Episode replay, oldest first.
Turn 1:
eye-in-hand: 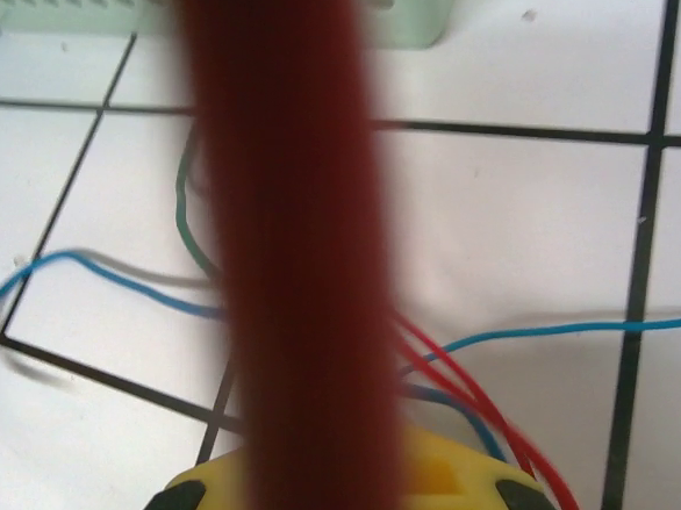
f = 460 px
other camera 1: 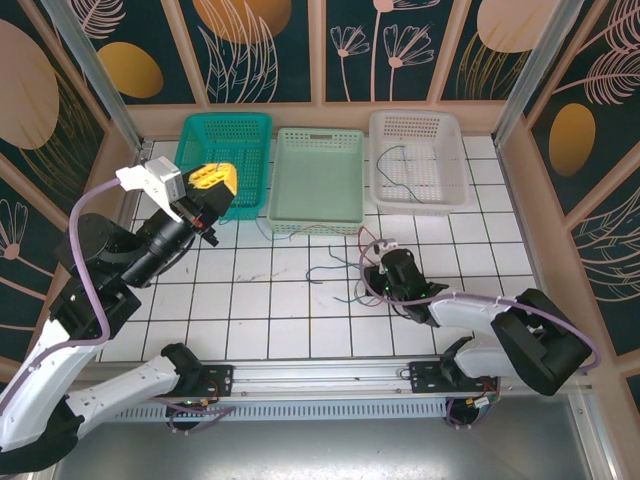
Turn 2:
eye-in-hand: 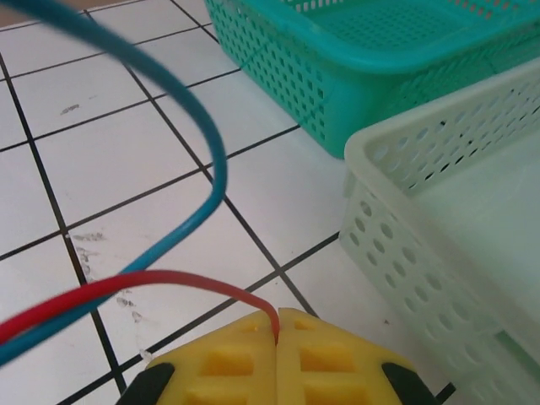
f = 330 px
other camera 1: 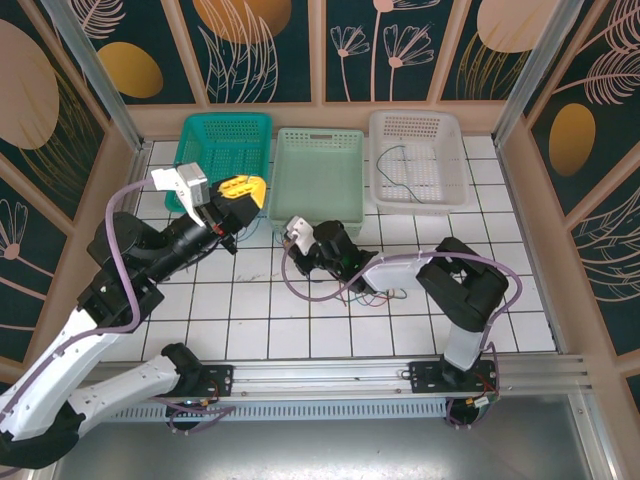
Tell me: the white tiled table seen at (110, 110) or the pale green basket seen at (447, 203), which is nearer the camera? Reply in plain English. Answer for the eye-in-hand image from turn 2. Between the pale green basket seen at (447, 203) and the white tiled table seen at (110, 110), the nearer to the camera turns out to be the pale green basket.
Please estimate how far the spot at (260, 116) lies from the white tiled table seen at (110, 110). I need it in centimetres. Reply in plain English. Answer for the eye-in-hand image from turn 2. The vector from the spot at (260, 116) to the white tiled table seen at (110, 110) has a length of 12.9 centimetres.
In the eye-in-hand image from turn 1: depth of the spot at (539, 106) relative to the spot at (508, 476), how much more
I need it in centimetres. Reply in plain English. Subtracting the depth of the spot at (508, 476) from that of the spot at (539, 106) gives 6.9 centimetres.
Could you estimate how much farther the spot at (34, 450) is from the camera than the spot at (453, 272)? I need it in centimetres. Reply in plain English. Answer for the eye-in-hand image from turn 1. Relative to the spot at (453, 272), the spot at (34, 450) is further back by 2.3 centimetres.
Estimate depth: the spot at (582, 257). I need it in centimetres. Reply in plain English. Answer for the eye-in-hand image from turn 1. Looking through the camera, the spot at (582, 257) is about 11.5 centimetres away.
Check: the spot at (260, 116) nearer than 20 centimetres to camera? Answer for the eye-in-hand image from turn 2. nope
